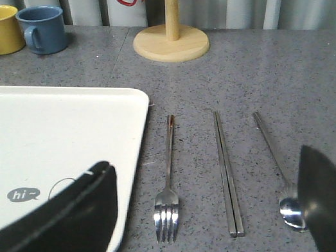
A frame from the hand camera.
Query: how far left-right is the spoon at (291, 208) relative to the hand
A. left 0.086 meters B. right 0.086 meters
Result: B. right 0.086 meters
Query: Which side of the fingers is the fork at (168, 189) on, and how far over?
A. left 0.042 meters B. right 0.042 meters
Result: A. left 0.042 meters
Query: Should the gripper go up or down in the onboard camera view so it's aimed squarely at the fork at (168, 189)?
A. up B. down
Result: B. down
